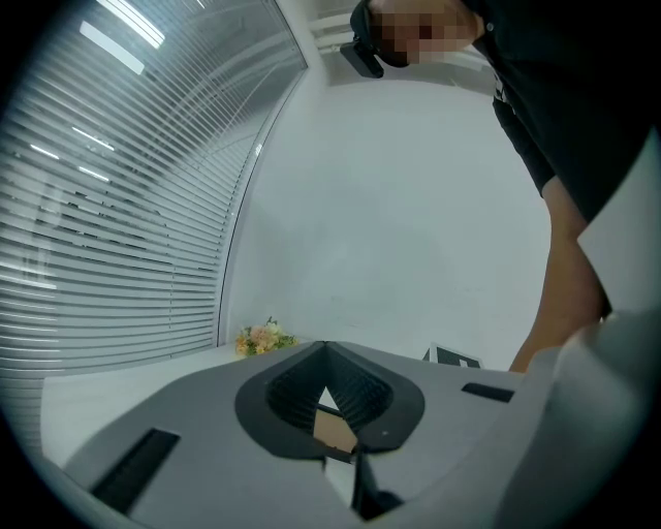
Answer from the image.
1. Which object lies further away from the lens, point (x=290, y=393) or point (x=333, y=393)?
Point (x=333, y=393).
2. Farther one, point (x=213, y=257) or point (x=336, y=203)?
Point (x=336, y=203).
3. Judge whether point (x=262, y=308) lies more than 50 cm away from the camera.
Yes.
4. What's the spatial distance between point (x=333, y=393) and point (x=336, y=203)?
Roughly 72.1 cm.
